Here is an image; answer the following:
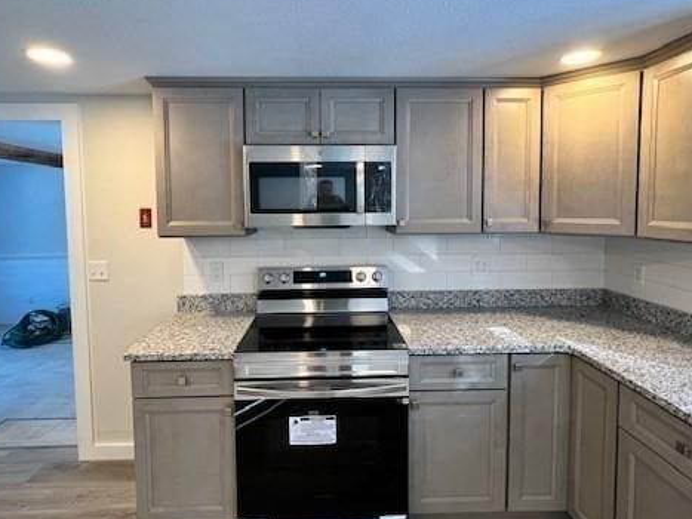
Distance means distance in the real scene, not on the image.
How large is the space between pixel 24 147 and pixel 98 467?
3.19 m

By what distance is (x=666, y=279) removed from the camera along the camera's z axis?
2.30 m

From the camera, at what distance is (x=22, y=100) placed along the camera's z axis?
2527mm

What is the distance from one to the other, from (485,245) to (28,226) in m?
6.46

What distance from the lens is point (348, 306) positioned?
2575 millimetres

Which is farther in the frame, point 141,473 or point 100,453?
point 100,453

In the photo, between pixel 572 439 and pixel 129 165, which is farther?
pixel 129 165

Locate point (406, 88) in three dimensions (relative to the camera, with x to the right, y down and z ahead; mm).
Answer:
(307, -873, 2282)

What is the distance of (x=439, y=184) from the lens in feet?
7.79

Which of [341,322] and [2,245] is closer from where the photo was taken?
[341,322]

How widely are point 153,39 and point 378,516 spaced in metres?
2.17

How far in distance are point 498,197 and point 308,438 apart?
1.49m

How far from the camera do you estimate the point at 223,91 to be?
7.29ft

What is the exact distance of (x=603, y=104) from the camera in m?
2.12

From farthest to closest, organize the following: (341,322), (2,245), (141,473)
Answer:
(2,245) > (341,322) > (141,473)

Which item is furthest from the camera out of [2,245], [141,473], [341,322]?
[2,245]

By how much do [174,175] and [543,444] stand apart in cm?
214

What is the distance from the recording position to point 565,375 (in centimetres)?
209

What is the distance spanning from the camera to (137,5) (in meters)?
1.38

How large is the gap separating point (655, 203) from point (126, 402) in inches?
117

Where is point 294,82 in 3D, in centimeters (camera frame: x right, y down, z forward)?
(-26, -89, 223)

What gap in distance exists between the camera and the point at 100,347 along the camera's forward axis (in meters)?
2.75

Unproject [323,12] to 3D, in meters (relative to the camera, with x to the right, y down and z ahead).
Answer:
(-0.07, -0.81, 1.45)
